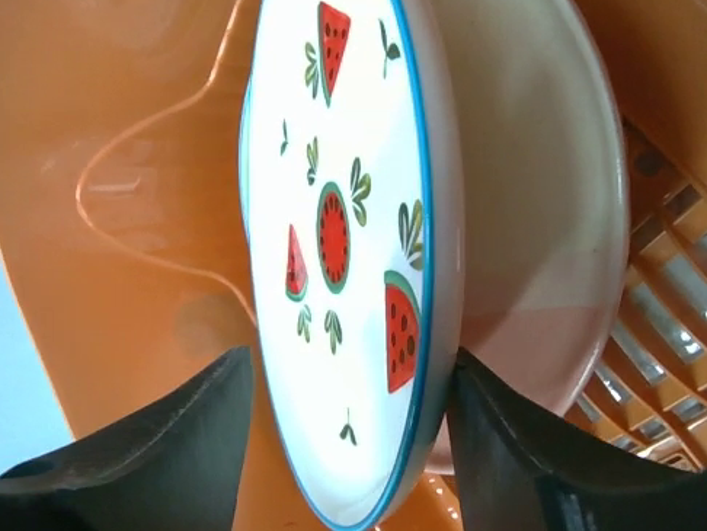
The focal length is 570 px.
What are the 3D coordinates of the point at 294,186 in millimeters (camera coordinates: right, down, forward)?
(-21, -27, 203)

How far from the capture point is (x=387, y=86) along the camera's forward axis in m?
0.132

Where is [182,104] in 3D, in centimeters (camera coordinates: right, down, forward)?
(-9.1, -8.6, 30.9)

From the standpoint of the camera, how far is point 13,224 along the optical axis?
0.278m

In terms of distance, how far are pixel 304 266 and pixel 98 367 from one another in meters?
0.133

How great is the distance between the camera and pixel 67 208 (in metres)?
0.293

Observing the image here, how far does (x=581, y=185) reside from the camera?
151 millimetres

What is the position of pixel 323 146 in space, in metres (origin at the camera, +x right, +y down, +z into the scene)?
(-0.009, -0.036, 0.175)

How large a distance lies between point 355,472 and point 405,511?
0.138 meters

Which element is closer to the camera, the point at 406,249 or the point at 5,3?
the point at 406,249

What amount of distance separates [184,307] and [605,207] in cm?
22.5

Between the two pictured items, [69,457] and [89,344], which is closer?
[69,457]

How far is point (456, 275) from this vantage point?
0.383 feet

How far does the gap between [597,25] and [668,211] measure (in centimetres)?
6.9

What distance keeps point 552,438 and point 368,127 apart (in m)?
0.090

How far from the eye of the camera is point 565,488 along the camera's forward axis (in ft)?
0.193

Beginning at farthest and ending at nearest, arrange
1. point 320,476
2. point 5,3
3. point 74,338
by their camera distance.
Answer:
point 74,338
point 5,3
point 320,476

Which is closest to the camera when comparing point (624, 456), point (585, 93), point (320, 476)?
point (624, 456)

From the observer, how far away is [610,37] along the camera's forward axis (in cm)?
19.5

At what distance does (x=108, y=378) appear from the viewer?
10.52 inches

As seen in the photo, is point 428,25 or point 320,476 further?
point 320,476

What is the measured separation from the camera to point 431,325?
0.391 ft

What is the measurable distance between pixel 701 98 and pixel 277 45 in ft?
0.472
